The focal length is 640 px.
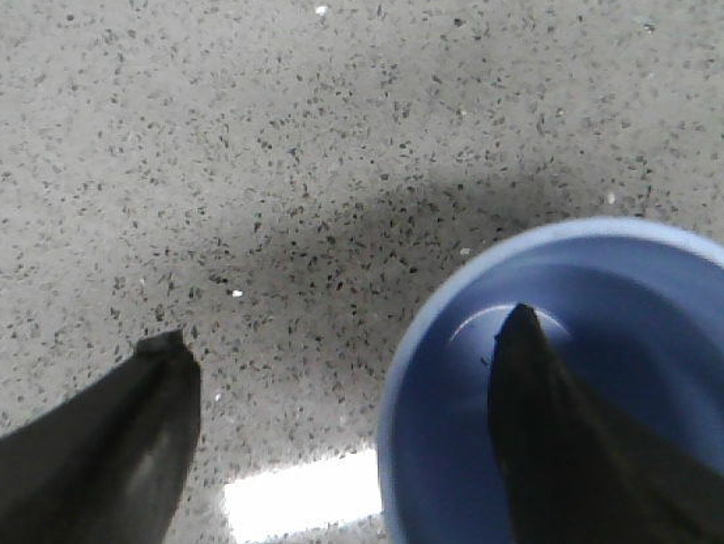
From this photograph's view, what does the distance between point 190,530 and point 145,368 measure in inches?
5.56

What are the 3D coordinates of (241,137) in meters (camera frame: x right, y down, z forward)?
(-0.043, -0.048, 0.226)

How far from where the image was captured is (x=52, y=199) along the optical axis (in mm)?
230

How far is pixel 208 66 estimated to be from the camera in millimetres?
229

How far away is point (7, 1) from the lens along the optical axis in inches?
9.35

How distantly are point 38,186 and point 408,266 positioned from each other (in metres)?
0.14

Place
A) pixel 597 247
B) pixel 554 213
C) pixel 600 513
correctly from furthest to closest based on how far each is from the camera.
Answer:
pixel 554 213, pixel 597 247, pixel 600 513

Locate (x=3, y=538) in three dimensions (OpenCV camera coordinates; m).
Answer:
(-0.034, 0.025, 0.062)

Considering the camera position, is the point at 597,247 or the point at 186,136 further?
the point at 186,136

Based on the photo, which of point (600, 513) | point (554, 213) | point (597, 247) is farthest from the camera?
point (554, 213)

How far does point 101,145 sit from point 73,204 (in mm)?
23

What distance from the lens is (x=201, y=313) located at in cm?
22.3

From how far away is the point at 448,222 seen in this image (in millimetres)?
217

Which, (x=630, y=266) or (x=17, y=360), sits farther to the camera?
(x=17, y=360)

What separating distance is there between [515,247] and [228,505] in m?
0.15

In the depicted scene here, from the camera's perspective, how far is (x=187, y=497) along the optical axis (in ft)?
0.72

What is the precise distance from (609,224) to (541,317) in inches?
3.59

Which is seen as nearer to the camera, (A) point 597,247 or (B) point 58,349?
(A) point 597,247

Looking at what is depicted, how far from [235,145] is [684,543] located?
0.19 m

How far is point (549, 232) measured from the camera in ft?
0.40

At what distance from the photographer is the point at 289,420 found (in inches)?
8.56

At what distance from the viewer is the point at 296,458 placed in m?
0.22

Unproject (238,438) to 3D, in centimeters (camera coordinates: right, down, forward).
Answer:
(-4.1, 5.6, 21.9)
